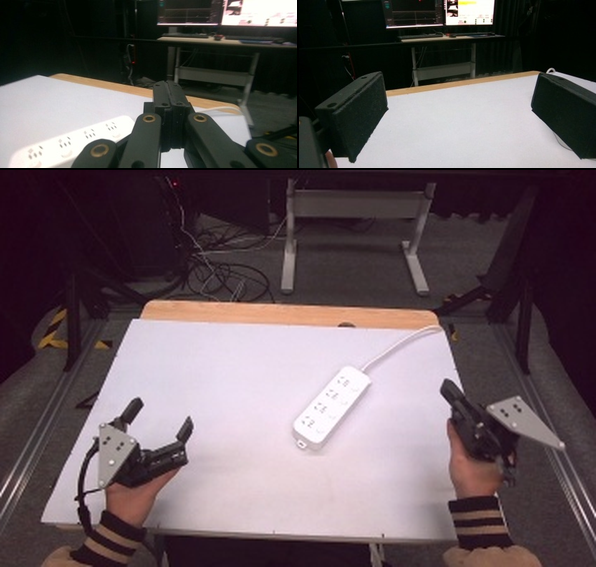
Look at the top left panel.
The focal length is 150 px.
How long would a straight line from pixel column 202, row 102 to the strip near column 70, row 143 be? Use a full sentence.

In the real scene, pixel column 202, row 102 and the strip near column 70, row 143 are separated by 380 mm, point to point.

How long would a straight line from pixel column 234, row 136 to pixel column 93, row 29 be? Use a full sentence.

In the real scene, pixel column 234, row 136 and pixel column 93, row 29 are separated by 1601 mm, point to point.

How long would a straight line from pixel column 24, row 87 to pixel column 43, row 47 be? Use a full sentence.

In the real scene, pixel column 24, row 87 and pixel column 43, row 47 are separated by 850 mm, point to point.

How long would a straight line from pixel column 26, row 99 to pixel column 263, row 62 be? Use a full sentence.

In the real scene, pixel column 26, row 99 and pixel column 263, row 62 are separated by 2105 mm, point to point.

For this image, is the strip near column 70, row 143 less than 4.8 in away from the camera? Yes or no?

No.

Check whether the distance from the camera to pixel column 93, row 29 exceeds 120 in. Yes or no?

No.

